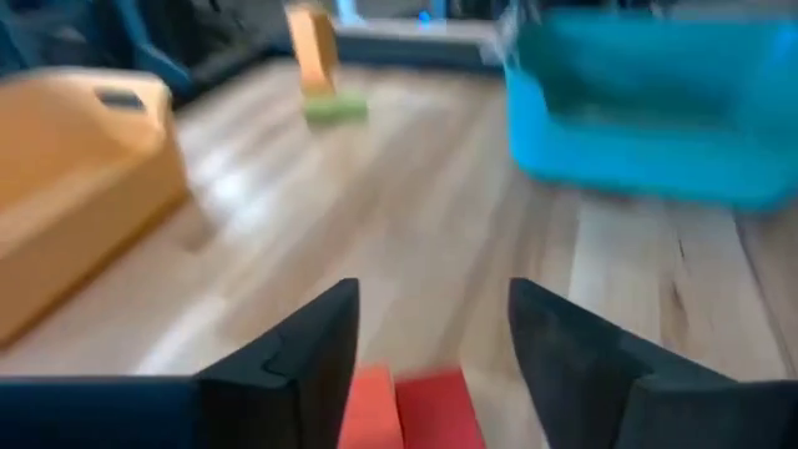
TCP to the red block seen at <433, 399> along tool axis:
3.4 cm
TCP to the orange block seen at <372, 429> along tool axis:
1.3 cm
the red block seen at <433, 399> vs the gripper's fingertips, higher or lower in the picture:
lower
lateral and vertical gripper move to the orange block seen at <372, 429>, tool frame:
left by 2.1 cm and down by 6.1 cm
